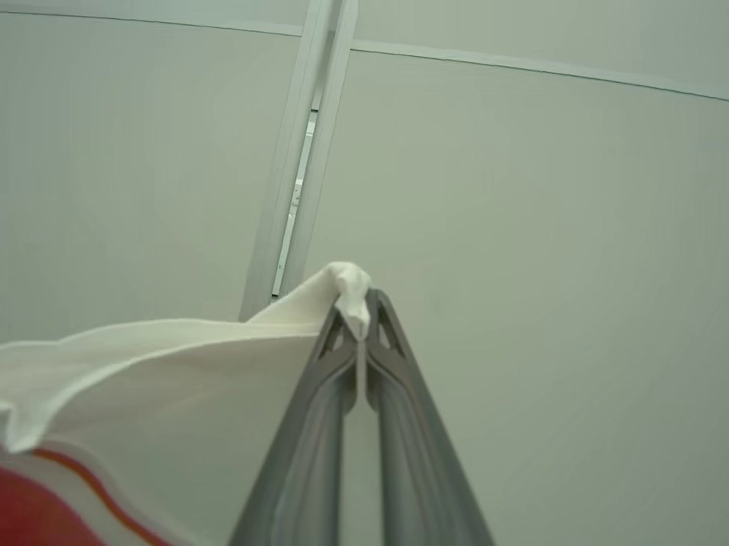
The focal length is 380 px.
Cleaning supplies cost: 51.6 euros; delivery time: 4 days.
Estimate depth: the spot located at (304,151). -> Around 50.0 centimetres.
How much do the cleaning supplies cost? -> 51.6 euros
quick q: the point at (719,331) under 110 centimetres from the cam? -> yes
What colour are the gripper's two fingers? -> The gripper's fingers are grey.
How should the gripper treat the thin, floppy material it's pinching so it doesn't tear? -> Hold it lightly and move slowly.
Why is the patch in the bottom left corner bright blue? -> It isn't blue; it's red.
